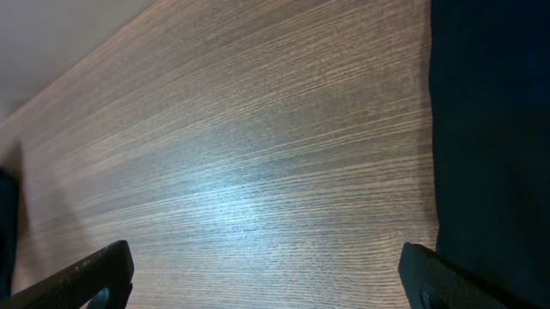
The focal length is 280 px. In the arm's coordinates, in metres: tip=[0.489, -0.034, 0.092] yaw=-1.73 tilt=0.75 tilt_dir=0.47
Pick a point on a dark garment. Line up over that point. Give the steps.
Dark garment: pixel (490, 64)
Spot straight below the gripper: (346, 227)
Error right in the picture ~ 0.083 m
Error up in the picture ~ 0.090 m
Picture right, in the arm's axes = (cos(yaw), sin(yaw)) = (cos(-1.73), sin(-1.73)) = (-0.159, -0.987)
Picture up, in the arm's axes = (-sin(yaw), cos(yaw)) = (0.987, -0.159)
Move = error right * picture right + error up * picture up = 0.083 * (-0.159, -0.987) + 0.090 * (0.987, -0.159) = (0.076, -0.096) m
Target = tip + move = (0.489, -0.034) + (0.076, -0.096) = (0.565, -0.130) m
Distance to move = sqrt(0.076**2 + (-0.096)**2) = 0.122 m
Already lined up (within 0.02 m)? 0.122 >= 0.02, so no
